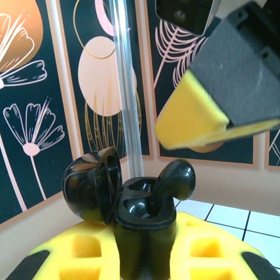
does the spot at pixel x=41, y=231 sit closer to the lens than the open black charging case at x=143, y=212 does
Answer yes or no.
No
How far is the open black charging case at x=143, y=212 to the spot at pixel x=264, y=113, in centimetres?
7.2 centimetres
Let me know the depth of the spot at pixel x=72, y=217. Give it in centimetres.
65.3 centimetres
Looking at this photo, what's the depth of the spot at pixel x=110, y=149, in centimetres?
9.5 centimetres
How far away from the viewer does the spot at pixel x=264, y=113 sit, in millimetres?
104 millimetres
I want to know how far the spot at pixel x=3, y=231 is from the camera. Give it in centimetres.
49.3 centimetres
